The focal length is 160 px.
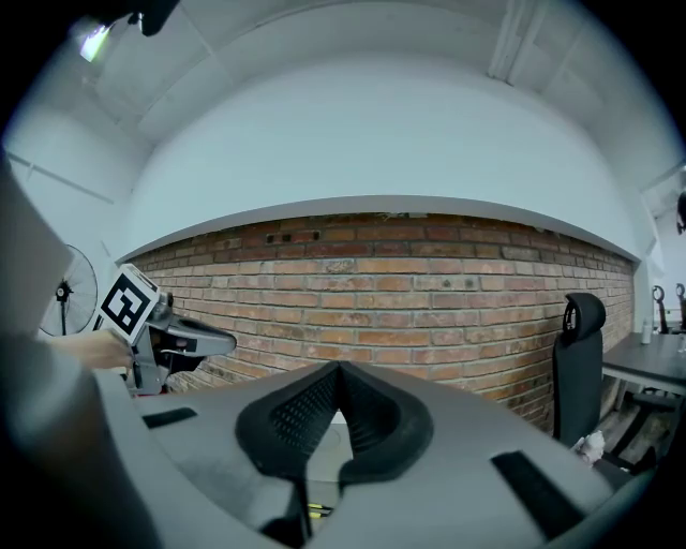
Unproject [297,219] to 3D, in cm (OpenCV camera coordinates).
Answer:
(-17.5, -22.0, 57.9)

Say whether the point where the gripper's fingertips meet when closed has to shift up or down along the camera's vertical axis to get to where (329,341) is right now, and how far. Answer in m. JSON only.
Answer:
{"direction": "down", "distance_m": 0.154}

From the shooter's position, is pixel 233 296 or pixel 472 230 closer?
pixel 472 230

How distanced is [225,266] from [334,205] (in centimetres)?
53.7

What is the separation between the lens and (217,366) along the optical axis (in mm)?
554

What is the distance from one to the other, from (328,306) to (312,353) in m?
0.169

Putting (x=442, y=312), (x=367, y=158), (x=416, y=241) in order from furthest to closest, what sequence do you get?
(x=416, y=241)
(x=442, y=312)
(x=367, y=158)

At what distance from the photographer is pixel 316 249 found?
55.1cm

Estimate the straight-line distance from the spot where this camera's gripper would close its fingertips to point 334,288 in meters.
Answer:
0.417

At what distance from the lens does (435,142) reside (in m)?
0.393

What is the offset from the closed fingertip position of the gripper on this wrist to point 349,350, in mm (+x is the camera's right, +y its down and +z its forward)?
(27, 178, 381)

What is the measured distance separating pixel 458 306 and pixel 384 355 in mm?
282

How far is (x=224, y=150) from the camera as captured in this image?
22.52 inches

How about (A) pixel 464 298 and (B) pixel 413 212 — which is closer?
(A) pixel 464 298

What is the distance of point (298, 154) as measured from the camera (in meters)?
0.468

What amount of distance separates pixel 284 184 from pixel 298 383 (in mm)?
542

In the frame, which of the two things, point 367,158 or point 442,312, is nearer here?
point 367,158

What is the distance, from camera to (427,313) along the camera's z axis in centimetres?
46.3

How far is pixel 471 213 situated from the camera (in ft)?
1.385

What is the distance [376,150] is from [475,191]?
31.7 cm

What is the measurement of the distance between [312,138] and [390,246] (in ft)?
1.568

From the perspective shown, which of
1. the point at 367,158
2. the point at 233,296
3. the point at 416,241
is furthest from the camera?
the point at 233,296

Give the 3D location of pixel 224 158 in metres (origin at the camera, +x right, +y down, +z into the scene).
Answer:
(-0.563, -0.564, 0.557)

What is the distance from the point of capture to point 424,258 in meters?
0.486

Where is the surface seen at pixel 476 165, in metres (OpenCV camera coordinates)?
(0.416, -0.351, 0.361)

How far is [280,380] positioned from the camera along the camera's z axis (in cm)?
7.6

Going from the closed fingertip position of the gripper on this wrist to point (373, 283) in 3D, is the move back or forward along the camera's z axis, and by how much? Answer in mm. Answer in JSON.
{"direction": "forward", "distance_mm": 398}
